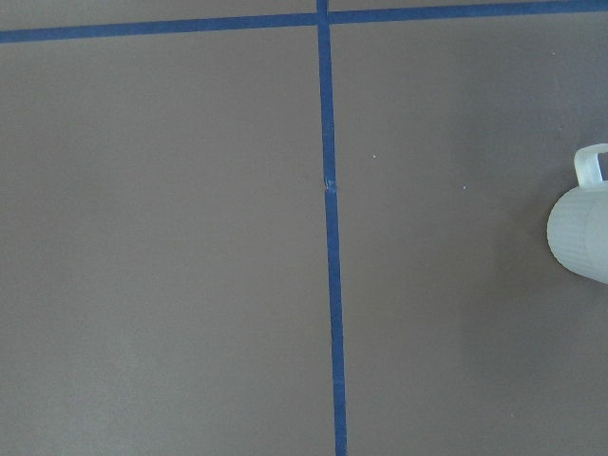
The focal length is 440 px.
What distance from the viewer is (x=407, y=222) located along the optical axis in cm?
36.6

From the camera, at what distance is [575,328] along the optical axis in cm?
36.9

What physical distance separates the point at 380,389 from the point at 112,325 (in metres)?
0.23

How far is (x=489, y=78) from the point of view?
0.36 meters

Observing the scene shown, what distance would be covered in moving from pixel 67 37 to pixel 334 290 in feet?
0.99

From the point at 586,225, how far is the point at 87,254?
38.6 centimetres

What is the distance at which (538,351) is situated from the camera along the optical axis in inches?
14.61

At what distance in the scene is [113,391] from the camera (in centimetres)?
37.9

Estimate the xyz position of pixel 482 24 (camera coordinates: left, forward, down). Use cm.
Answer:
(-14.3, 35.4, -16.6)

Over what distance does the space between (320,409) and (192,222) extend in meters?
0.19

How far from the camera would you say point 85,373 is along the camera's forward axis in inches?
14.89

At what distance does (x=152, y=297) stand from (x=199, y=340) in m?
0.05

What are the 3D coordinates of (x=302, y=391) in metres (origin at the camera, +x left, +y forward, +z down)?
(0.002, 0.376, 0.137)

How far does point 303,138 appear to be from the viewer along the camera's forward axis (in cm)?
36.3

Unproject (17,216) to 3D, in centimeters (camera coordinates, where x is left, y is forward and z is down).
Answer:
(24.1, 37.0, -1.2)

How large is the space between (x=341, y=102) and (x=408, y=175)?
81mm

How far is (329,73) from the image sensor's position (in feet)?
1.18

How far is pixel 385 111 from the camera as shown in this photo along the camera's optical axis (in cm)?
36.0
